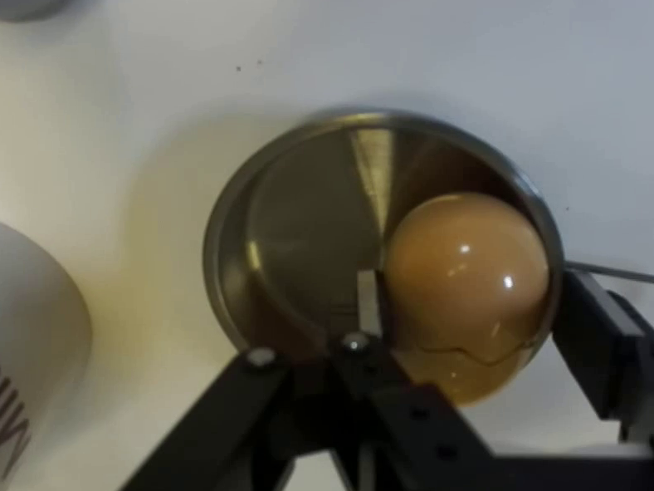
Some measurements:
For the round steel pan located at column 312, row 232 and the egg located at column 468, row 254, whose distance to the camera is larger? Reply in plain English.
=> Of the two, the round steel pan located at column 312, row 232 and the egg located at column 468, row 254, the farther is the round steel pan.
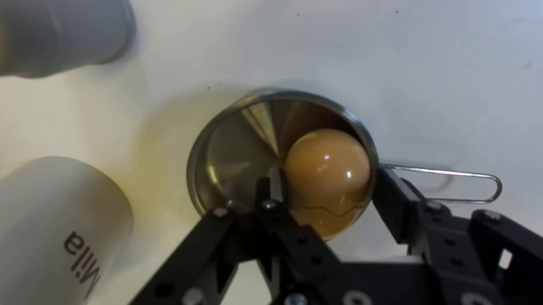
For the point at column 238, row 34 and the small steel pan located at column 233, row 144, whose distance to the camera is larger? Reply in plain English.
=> Of the two, the point at column 238, row 34 and the small steel pan located at column 233, row 144, the farther is the small steel pan located at column 233, row 144.
